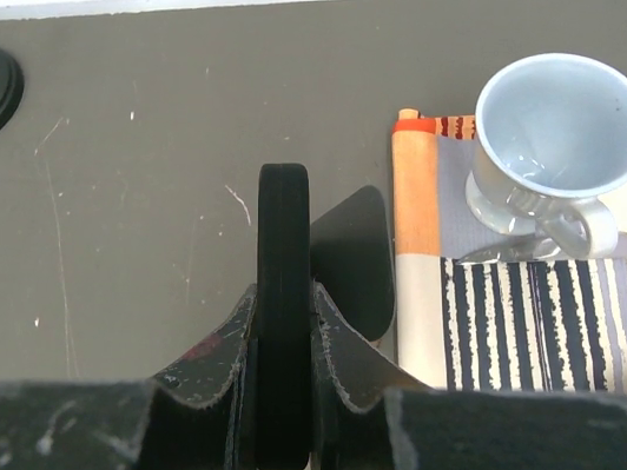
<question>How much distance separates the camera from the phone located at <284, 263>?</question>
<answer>about 0.115 meters</answer>
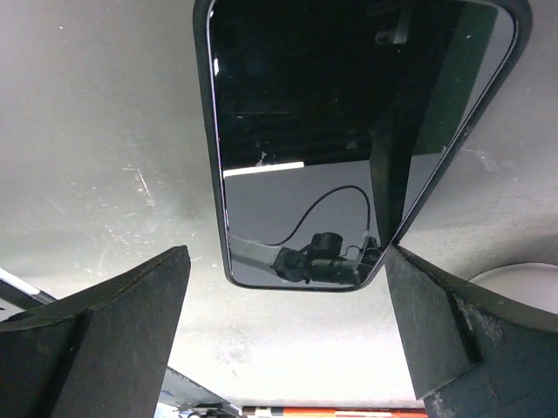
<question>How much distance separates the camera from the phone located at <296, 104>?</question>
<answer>about 0.099 meters</answer>
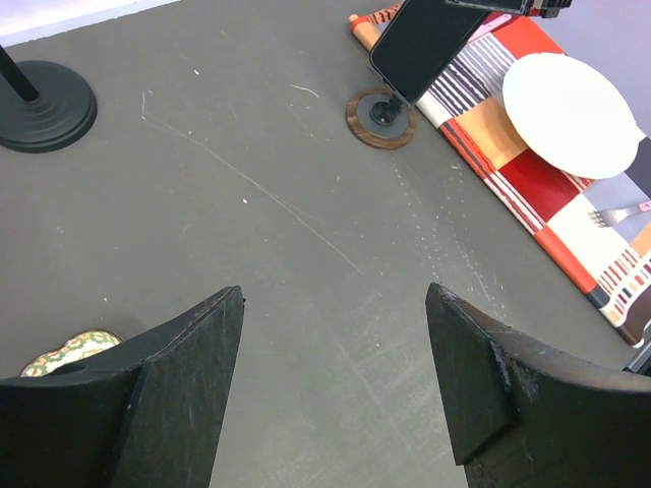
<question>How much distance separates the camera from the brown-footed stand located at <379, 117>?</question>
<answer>about 0.508 meters</answer>
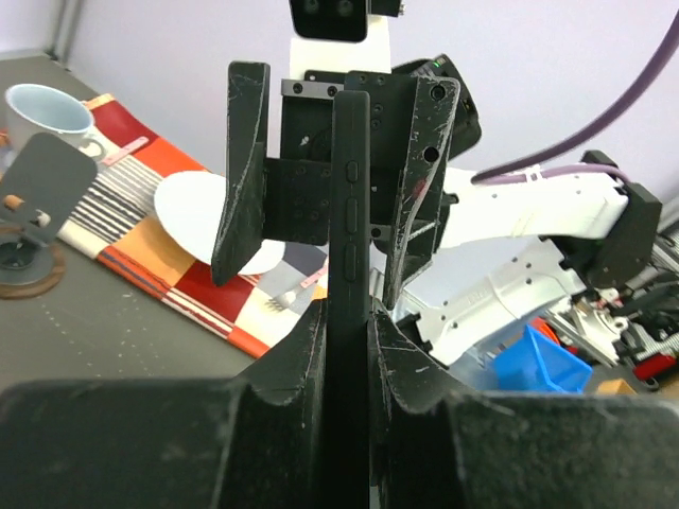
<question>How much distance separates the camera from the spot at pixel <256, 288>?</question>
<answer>about 0.628 meters</answer>
